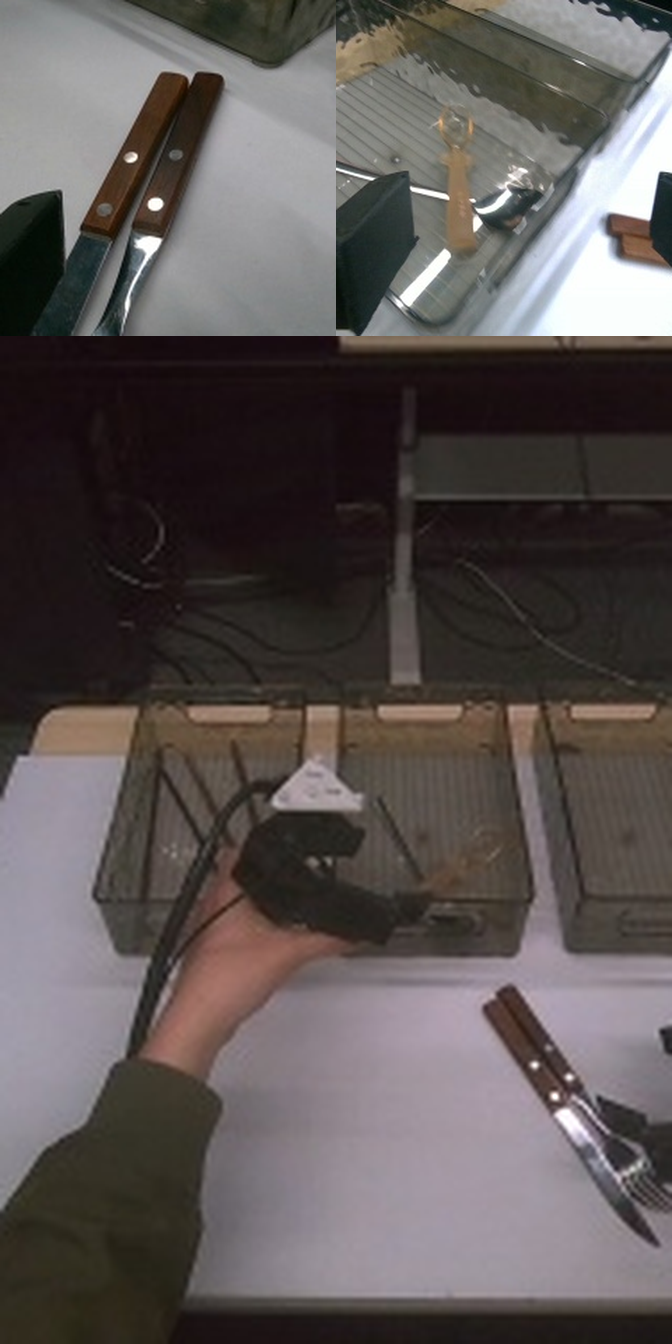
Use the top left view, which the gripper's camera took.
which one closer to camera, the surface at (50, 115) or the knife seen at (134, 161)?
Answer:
Pretty sure it's the knife seen at (134, 161).
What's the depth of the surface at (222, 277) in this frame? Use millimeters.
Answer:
The depth is 137 millimeters.
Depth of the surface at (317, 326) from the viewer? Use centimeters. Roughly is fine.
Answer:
12 centimeters or so.
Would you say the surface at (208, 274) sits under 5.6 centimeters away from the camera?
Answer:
Nope.
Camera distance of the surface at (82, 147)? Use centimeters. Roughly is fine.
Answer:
About 18 centimeters.
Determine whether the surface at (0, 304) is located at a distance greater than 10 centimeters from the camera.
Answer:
Nope.
